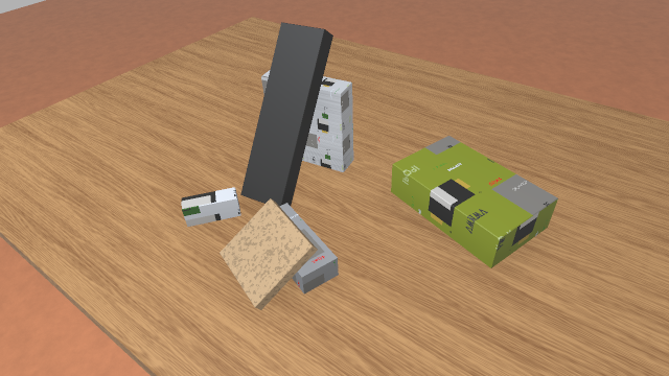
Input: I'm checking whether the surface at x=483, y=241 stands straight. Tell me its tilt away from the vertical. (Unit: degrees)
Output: ~0 degrees
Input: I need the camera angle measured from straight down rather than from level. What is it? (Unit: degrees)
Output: ~50 degrees
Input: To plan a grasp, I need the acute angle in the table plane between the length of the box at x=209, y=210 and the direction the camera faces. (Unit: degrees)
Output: ~77 degrees
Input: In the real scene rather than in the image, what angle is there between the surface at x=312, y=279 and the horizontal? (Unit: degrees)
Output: ~89 degrees
